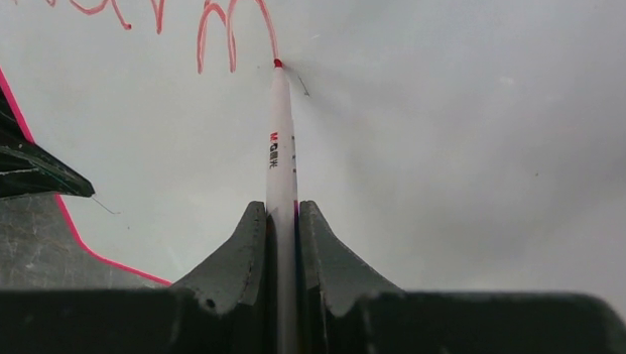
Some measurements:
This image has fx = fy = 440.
Looking at this photo, what's the depth of the spot at (116, 101) (centimeters)? Answer: 22.8
Depth reading at the spot at (30, 10) (centimeters)? Answer: 19.9
Find the depth of the spot at (208, 9). (Unit: centimeters) Answer: 17.4
is the spot at (358, 141) more distant from the lens than the spot at (164, 250) Answer: No.
How much deeper does the spot at (350, 192) sit in the image than the spot at (458, 120) (centimeters)? Answer: 4.7
how far is it the spot at (208, 9) to the spot at (358, 141)
(Unit: centimeters) Answer: 8.7
